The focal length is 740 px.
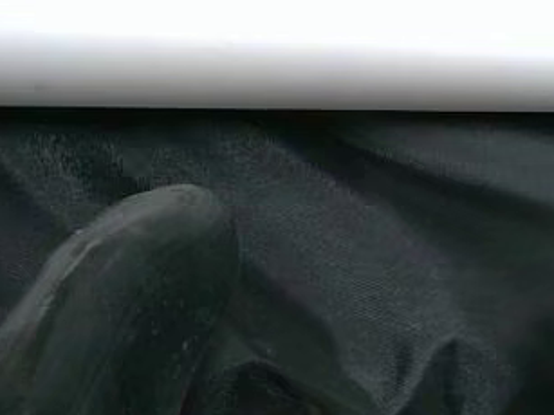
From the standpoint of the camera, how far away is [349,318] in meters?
0.117

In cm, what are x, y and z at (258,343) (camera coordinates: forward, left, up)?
(11.4, 0.2, -2.0)

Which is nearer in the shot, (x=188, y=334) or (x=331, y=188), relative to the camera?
(x=188, y=334)

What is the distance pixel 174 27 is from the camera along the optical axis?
11.1cm

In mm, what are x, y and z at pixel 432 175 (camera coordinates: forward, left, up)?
(132, -29, 6)

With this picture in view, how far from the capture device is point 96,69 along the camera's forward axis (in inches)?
4.38

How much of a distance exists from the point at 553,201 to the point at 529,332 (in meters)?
0.026

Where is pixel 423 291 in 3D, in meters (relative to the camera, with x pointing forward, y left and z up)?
(0.122, -0.025, -0.014)

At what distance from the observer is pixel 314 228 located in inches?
5.01

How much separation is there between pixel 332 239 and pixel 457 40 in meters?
0.040

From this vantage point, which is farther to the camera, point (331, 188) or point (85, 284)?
point (331, 188)

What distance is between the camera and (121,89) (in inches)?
4.53

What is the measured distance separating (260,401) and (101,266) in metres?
0.038

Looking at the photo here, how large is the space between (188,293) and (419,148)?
6.4cm

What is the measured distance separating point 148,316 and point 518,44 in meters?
0.082

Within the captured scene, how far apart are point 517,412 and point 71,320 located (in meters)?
0.076

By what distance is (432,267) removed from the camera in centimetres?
12.5

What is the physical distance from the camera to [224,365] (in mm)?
107

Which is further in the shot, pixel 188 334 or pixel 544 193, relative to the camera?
pixel 544 193

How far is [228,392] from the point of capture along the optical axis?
104mm

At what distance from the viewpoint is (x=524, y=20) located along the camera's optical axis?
0.123 metres
